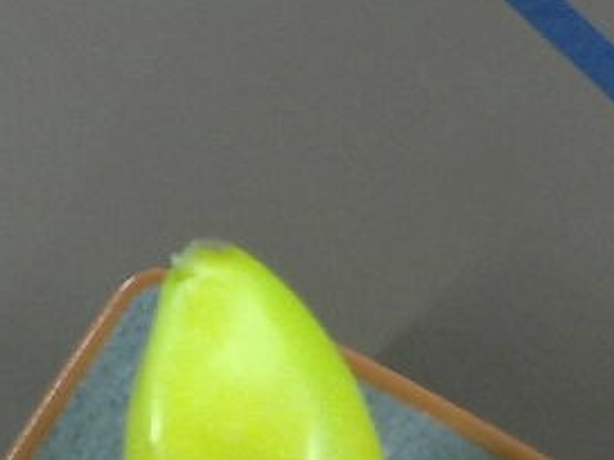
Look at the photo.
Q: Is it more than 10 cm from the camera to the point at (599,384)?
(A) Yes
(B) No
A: A
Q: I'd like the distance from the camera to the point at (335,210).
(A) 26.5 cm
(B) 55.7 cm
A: A
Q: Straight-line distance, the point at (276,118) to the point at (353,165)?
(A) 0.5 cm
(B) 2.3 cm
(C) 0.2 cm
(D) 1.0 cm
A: B
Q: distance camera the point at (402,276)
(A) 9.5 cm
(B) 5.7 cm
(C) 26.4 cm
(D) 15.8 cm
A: C
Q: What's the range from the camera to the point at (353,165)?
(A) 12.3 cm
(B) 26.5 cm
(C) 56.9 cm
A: B
